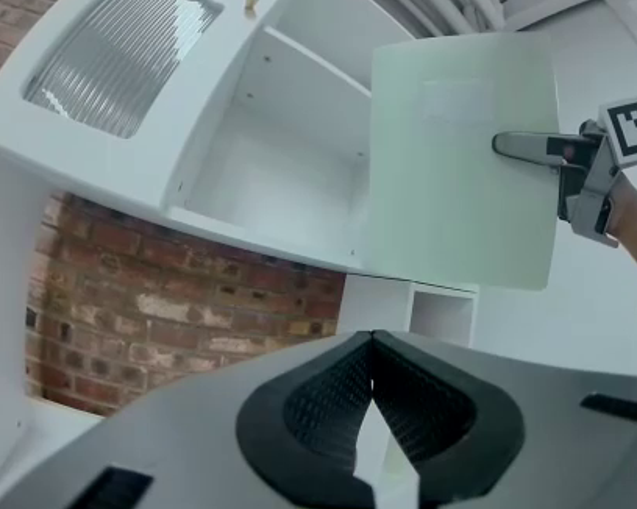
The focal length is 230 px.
Measured point to point, the shelf at 263,152 and the board at 459,167 are 454 millimeters apart.
The direct distance between the point at 553,169 and the point at 476,94 works out to 127 millimeters.
Along the camera's viewing axis, the board at 459,167 is 234 millimeters out.
The depth at the shelf at 263,152 is 540 millimeters.
In this image, the depth of the point at 400,99 is roughly 252 millimeters.
